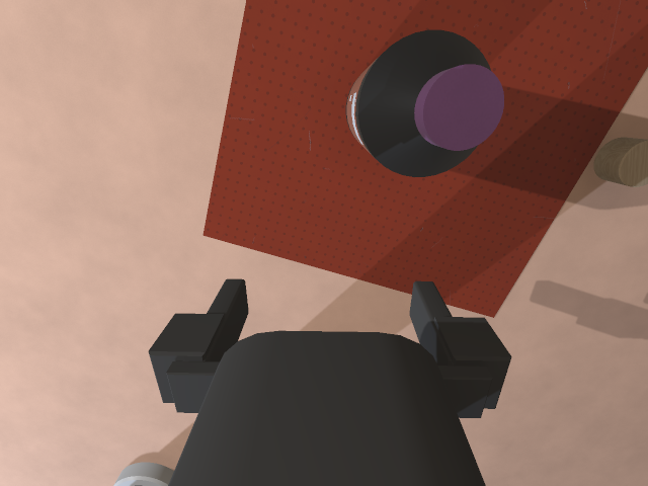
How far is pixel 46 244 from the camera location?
0.320 metres

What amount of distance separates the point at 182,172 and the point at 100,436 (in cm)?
37.9

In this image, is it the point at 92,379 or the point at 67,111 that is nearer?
the point at 67,111

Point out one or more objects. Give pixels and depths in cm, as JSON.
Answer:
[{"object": "cylinder", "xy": [624, 162], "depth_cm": 25.9}, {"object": "bottle", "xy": [440, 104], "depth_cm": 12.1}]

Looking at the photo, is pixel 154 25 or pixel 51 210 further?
pixel 51 210

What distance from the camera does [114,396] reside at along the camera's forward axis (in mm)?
396

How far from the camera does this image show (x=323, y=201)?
301 mm

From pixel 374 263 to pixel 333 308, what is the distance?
6.7 centimetres

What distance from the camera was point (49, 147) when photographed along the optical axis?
28.5 cm

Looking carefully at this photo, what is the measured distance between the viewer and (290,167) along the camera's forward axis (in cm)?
29.0

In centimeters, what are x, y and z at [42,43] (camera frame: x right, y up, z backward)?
(-22.1, 15.7, -25.5)

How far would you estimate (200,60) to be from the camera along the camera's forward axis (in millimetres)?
259

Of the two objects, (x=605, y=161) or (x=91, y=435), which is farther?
(x=91, y=435)

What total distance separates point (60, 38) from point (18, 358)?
349 millimetres

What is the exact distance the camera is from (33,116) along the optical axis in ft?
0.904

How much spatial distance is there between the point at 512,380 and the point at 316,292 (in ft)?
0.850

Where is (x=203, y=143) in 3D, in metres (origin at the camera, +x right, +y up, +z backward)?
(-0.105, 0.087, -0.283)

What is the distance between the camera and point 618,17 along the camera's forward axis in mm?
246
